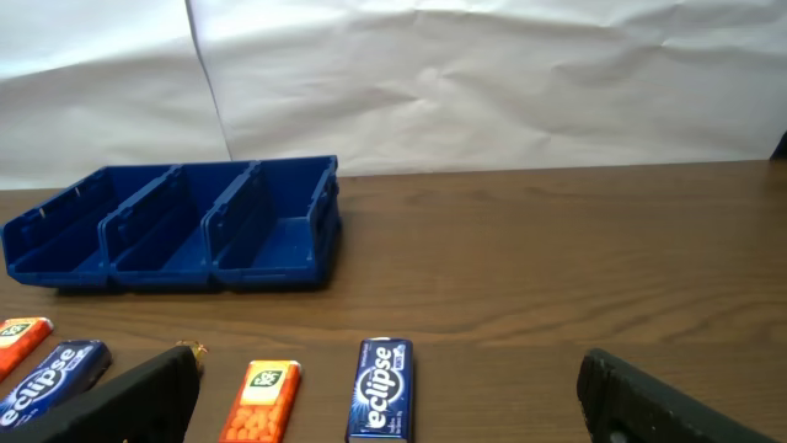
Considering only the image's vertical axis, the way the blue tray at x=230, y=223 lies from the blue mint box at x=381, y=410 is up.
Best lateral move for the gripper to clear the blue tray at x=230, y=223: right.
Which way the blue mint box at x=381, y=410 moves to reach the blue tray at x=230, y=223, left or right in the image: left.
